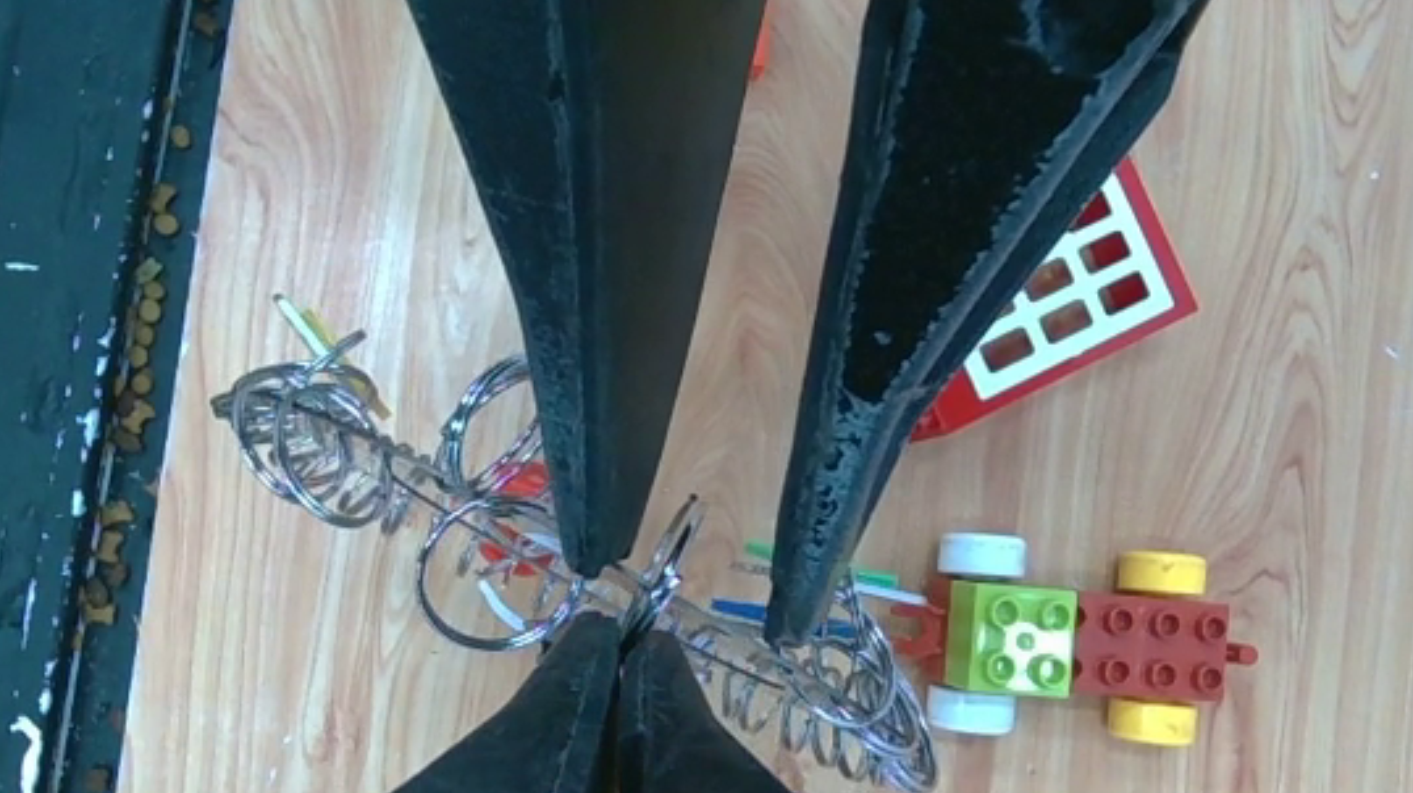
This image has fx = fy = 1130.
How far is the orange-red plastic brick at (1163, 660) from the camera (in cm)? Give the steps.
Real size ≈ 3.1 cm
Edge pixels: (1160, 698), (1168, 599)
Apparent size = √((1168 - 1160)² + (698 - 599)²) = 99 px
Distance from the camera = focal length · real size / apparent size = 1130 · 3.1 / 99 = 35.4 cm
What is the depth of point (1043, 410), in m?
0.383
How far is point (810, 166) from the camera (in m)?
0.371
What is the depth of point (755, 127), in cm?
36.9
